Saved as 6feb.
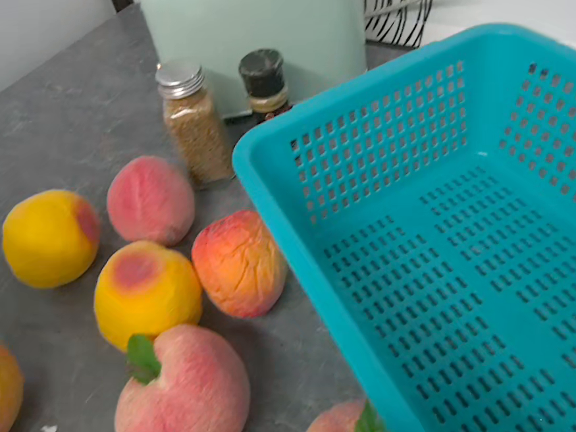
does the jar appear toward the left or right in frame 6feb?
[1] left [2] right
1
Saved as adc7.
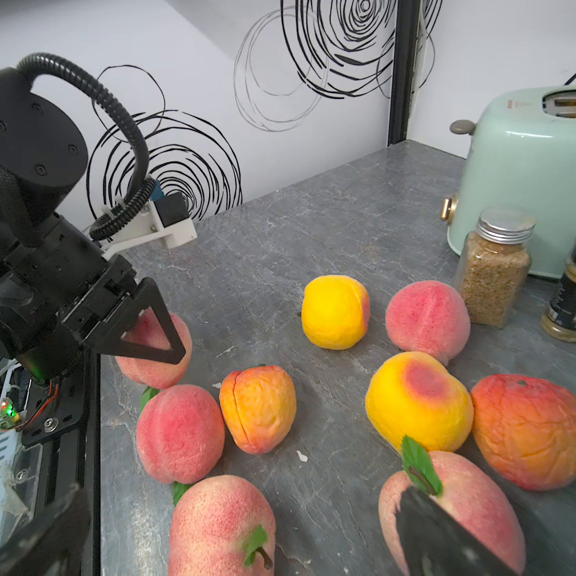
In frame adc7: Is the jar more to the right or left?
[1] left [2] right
2
